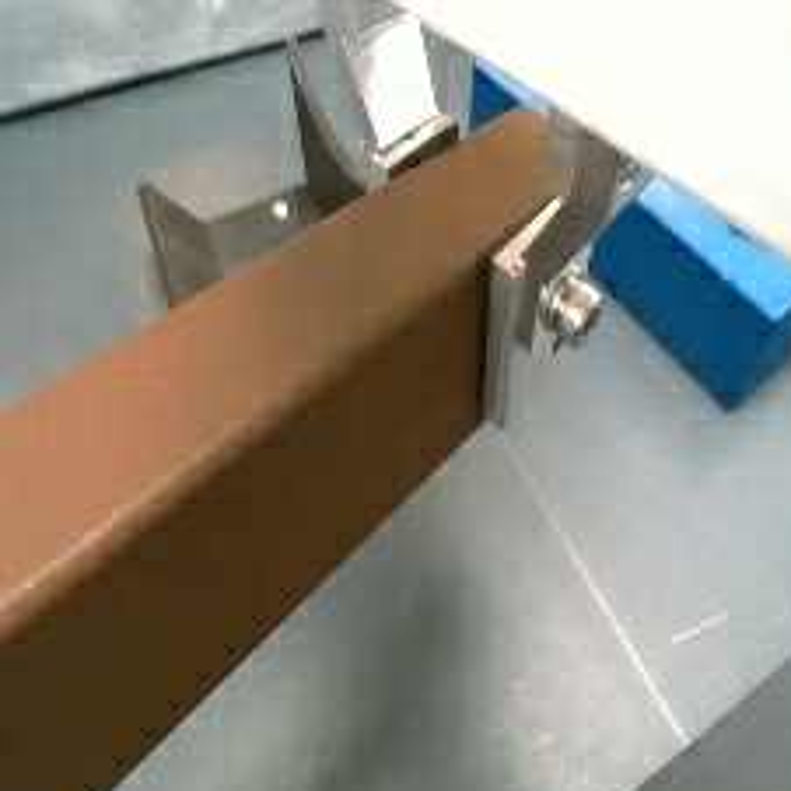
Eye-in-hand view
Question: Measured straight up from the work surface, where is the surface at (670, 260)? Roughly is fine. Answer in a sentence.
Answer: Its height is 4 cm.

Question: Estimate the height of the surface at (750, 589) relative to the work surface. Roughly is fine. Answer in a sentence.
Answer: It's 0 cm up.

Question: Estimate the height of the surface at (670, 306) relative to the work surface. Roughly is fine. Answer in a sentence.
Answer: Its height is 2 cm.

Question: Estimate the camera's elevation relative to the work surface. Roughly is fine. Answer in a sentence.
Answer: It's 22 cm up.

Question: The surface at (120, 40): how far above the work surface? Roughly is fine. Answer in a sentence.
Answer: Its height is 2 cm.

